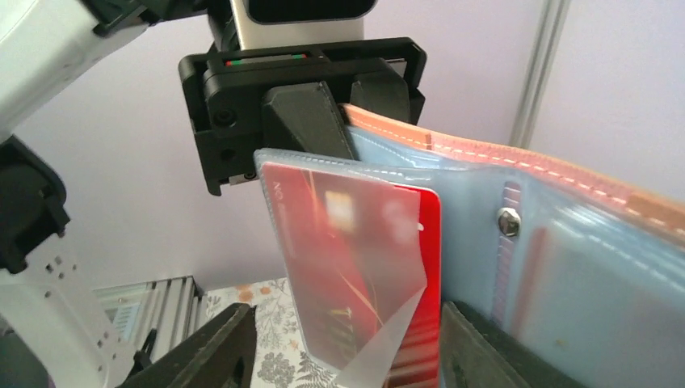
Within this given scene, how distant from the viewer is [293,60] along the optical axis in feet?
0.416

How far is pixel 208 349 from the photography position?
68mm

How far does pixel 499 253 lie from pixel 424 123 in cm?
64.3

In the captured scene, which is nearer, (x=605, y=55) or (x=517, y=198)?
(x=517, y=198)

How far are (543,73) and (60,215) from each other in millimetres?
785

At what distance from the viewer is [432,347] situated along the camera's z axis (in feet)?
0.287

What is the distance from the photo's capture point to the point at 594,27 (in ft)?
1.881

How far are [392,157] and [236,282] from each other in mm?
750

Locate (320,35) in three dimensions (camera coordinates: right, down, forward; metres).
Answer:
(-0.009, -0.065, 0.138)

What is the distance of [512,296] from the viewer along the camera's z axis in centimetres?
7.2

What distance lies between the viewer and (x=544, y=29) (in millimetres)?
633

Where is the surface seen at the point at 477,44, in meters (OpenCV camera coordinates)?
(0.243, -0.277, 0.625)

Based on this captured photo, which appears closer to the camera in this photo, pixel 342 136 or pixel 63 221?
pixel 342 136

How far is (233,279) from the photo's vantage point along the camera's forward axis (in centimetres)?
76.4

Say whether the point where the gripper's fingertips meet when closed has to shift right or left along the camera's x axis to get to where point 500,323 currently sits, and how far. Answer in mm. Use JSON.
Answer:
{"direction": "right", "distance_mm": 32}

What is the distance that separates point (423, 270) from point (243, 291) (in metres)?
0.686

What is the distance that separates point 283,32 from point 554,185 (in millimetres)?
110

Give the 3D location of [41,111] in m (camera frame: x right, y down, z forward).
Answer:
(-0.454, -0.128, 0.515)

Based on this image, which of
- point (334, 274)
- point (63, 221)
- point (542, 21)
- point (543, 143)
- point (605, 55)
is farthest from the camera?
point (543, 143)

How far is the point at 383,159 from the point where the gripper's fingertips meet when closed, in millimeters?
46

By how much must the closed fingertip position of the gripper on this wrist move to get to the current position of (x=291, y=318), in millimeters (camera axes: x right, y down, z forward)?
(-101, 192, 553)

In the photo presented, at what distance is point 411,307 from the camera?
8.5cm

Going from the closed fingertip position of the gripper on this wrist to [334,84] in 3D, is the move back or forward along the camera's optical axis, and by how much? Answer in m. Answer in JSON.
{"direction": "forward", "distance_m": 0.029}

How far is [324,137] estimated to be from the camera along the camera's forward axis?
0.361 ft

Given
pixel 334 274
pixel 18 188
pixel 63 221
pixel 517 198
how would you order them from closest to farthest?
pixel 517 198 < pixel 334 274 < pixel 18 188 < pixel 63 221

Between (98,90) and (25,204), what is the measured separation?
30.6 cm

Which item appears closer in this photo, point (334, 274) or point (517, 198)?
point (517, 198)
